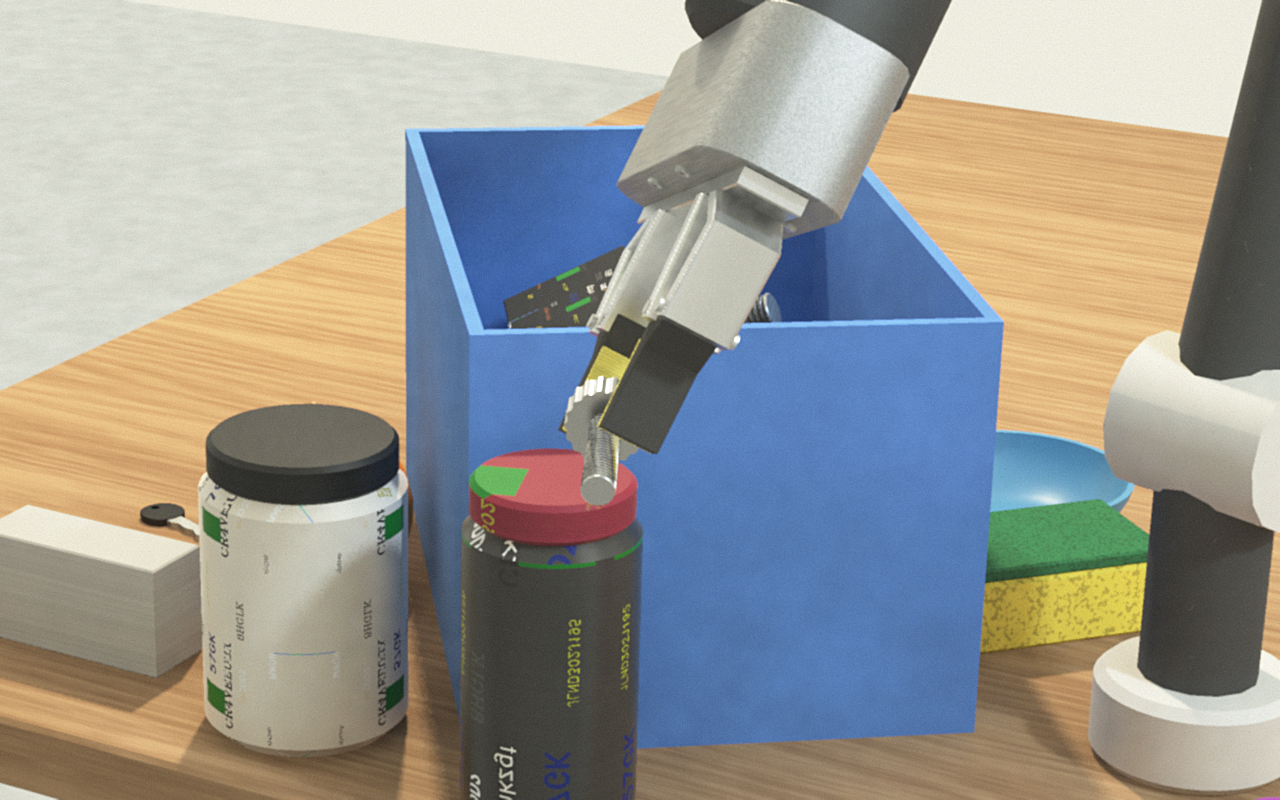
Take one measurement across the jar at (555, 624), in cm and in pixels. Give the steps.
Physical size ≈ 6.3 cm
Opposite edges: (461, 624), (640, 625)
Apparent size = √((640 - 461)² + (625 - 624)²) = 179 px
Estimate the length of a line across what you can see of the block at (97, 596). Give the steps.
Physical size ≈ 5.5 cm
Opposite edges: (83, 658), (115, 526)
Apparent size = √((115 - 83)² + (658 - 526)²) = 136 px
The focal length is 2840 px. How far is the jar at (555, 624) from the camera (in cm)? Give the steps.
Distance from the camera = focal length · physical size / apparent size = 2840 · 6.3 / 179 = 100.0 cm
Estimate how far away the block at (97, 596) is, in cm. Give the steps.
Distance from the camera = focal length · physical size / apparent size = 2840 · 5.5 / 136 = 114.9 cm
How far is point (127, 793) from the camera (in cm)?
108.8
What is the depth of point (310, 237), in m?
4.948
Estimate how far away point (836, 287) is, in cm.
130.9
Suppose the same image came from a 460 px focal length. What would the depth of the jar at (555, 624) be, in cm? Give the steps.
Distance from the camera = focal length · physical size / apparent size = 460 · 6.3 / 179 = 16.2 cm
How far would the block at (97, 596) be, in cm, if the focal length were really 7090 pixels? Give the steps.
Distance from the camera = focal length · physical size / apparent size = 7090 · 5.5 / 136 = 286.7 cm
